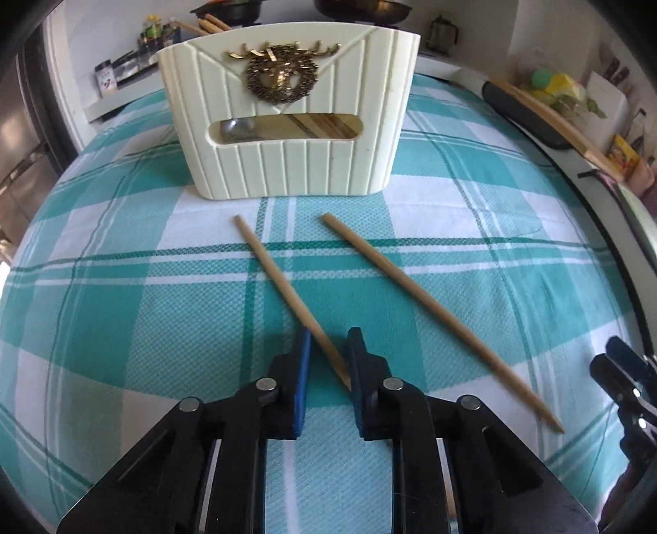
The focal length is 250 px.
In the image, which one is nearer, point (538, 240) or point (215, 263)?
point (215, 263)

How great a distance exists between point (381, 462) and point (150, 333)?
143 mm

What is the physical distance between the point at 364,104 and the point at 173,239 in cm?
15.5

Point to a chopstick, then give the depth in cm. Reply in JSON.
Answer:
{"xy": [288, 294], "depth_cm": 13.9}

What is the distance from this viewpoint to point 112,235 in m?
0.160

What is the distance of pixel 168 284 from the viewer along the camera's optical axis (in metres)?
0.139

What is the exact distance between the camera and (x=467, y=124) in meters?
0.301

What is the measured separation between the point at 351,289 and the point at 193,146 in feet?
0.456

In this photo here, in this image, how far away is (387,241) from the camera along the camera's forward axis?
163 mm

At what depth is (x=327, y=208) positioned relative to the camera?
0.582 ft

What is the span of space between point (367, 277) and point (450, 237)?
7.4 cm

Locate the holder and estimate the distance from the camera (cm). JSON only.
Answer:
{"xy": [288, 111], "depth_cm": 12.3}

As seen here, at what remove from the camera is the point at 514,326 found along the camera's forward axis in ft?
0.429

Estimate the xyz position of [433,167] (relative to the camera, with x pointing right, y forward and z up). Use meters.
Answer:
(0.104, 0.217, 0.102)

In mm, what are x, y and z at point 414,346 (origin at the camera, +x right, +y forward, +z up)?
(46, 125, -40)

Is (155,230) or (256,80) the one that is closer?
(256,80)

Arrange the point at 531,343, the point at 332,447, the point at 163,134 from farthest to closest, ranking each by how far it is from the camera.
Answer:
the point at 163,134 → the point at 531,343 → the point at 332,447

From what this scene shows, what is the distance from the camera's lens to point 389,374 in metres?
0.087

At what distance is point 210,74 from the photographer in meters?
0.096
